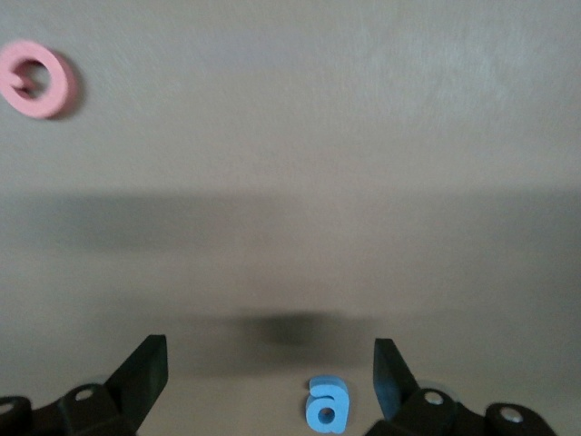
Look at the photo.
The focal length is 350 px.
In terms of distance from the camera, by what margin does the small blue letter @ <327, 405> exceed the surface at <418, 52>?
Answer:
35 mm
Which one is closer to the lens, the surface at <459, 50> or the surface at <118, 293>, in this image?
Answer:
the surface at <459, 50>
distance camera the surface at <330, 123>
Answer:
170 mm
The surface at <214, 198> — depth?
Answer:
178 mm
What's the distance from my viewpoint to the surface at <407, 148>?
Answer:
172 mm
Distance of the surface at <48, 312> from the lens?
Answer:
193 mm
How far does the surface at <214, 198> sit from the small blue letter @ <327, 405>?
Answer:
131 mm
